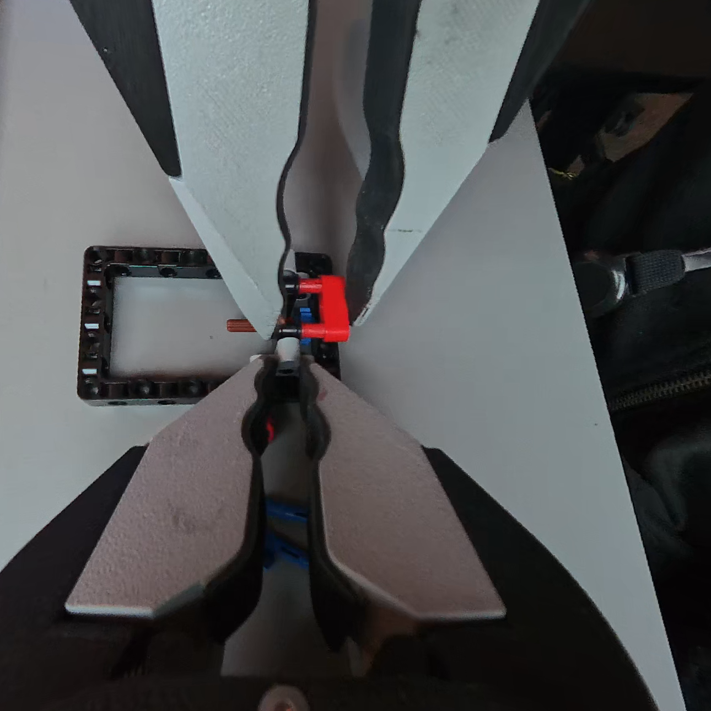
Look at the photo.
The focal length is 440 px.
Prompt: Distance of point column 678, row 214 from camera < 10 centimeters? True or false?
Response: false

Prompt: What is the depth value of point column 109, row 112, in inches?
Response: I'd estimate 7.2 inches.

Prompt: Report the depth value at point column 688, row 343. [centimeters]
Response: The camera is 21.9 centimeters from point column 688, row 343.

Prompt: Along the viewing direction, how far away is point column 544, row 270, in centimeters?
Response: Approximately 21.9 centimeters.

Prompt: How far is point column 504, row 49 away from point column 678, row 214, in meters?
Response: It comes to 0.184 meters.

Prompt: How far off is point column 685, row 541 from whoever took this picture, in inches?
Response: About 8.4 inches from the camera.

